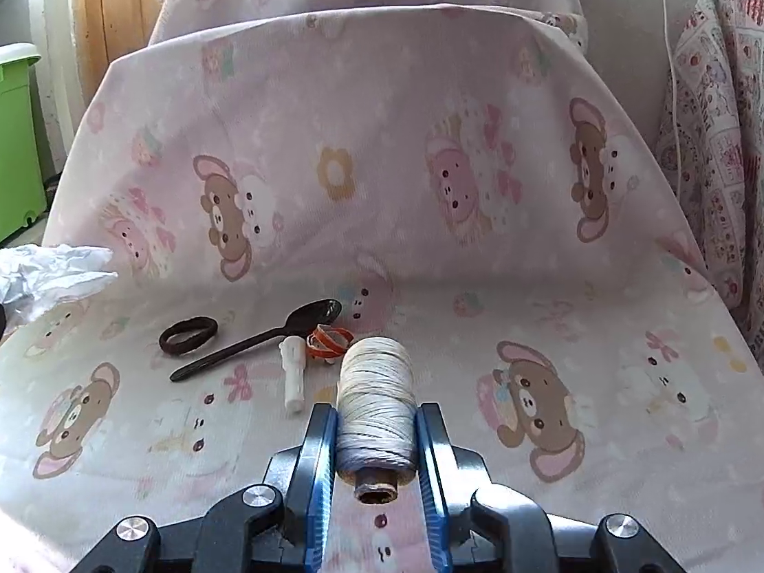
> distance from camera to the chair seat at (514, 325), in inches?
The depth is 10.5 inches.
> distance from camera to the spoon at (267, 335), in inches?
The depth is 10.1 inches.
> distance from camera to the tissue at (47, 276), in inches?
The depth is 5.4 inches.
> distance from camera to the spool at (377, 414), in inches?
The depth is 4.5 inches.
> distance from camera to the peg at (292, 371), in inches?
The depth is 9.0 inches.
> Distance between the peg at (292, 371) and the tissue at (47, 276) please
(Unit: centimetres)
13.8 centimetres or so.
